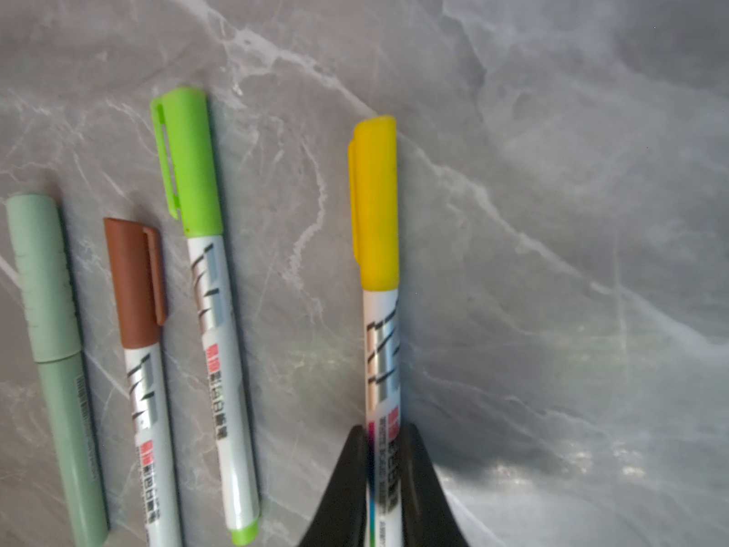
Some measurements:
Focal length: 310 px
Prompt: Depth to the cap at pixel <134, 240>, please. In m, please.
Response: roughly 0.104 m

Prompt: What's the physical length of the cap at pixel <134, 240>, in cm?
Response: roughly 4.1 cm

